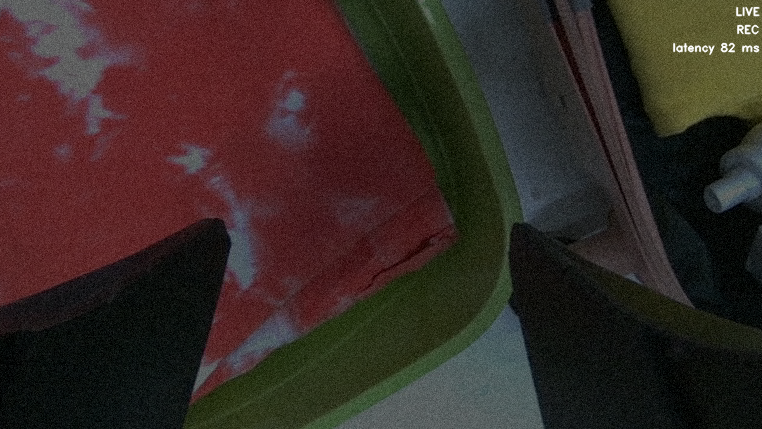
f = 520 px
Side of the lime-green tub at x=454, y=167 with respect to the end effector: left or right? right
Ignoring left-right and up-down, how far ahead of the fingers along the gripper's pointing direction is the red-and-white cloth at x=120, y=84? about 7.8 centimeters
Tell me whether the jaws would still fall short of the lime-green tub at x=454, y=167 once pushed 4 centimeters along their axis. yes
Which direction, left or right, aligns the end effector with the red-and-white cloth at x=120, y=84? left
